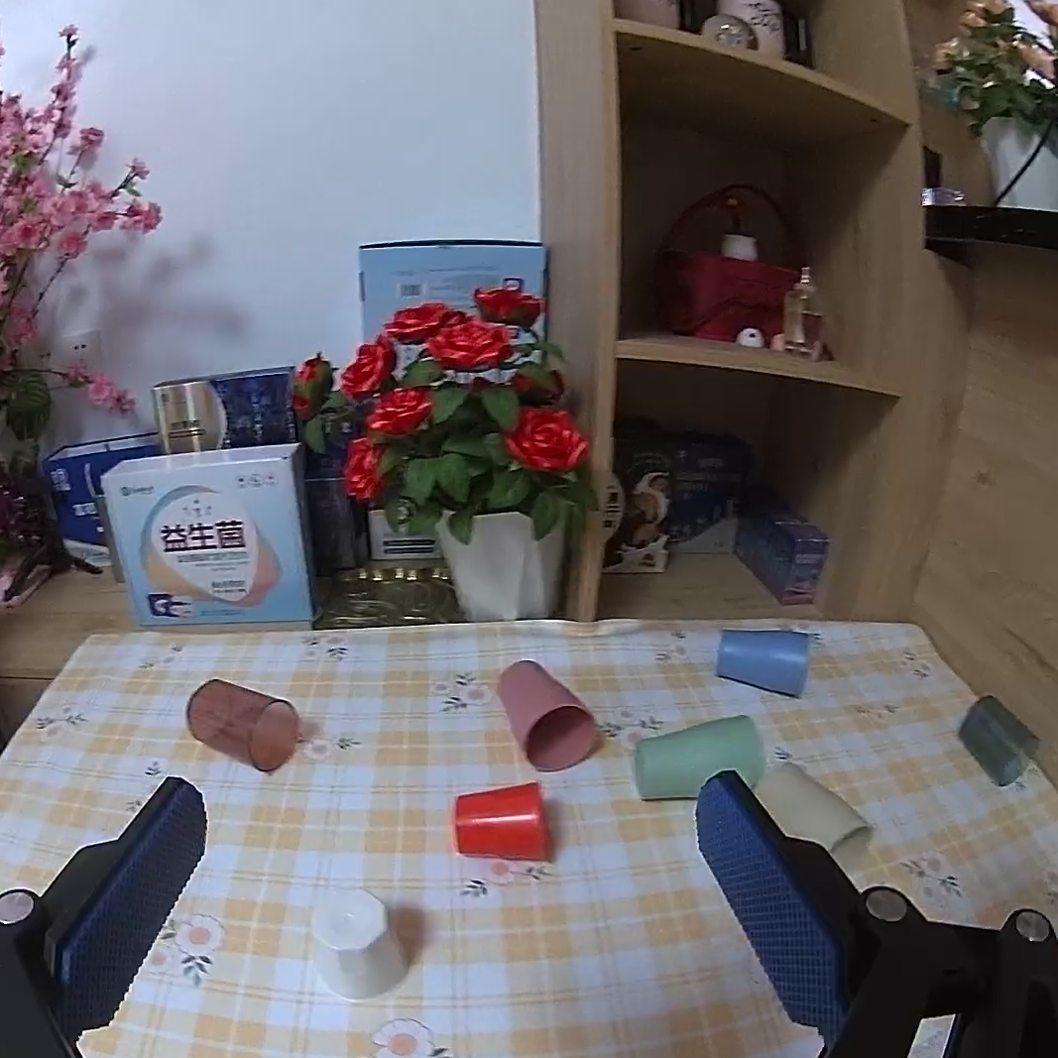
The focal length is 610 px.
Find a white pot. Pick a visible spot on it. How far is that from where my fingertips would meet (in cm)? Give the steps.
Where the fingertips would meet: at (446, 762), depth ≈ 13.1 cm
White pot: at (502, 560), depth ≈ 70.6 cm
Forward = object depth - fingertip depth = 70.6 - 13.1 = 57.5 cm
Right of the fingertips ≈ 6.4 cm
Down from the fingertips ≈ -8.4 cm
Distance = sqrt(forward^2 + right^2 + down^2) = sqrt(57.5^2 + 6.4^2 + (-8.4)^2) = 58.5 cm
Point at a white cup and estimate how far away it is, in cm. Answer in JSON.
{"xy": [358, 942], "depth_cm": 32.5}
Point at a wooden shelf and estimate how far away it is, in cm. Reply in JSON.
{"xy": [716, 353], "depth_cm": 57.9}
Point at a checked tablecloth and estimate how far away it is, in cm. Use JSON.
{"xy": [551, 1016], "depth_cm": 33.2}
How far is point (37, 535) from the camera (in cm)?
93.9
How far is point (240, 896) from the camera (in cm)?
41.7
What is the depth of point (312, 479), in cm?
87.1
